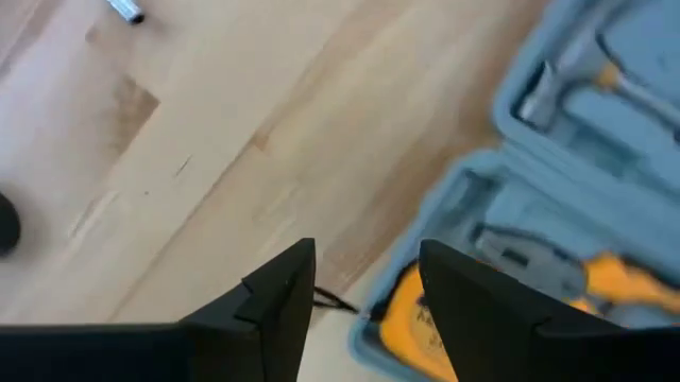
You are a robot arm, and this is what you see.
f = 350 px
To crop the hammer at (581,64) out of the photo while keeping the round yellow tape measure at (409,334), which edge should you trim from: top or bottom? top
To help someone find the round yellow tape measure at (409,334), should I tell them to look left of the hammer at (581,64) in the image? yes
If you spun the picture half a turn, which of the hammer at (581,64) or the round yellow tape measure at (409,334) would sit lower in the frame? the hammer
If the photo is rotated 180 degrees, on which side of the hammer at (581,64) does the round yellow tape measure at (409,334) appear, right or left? right
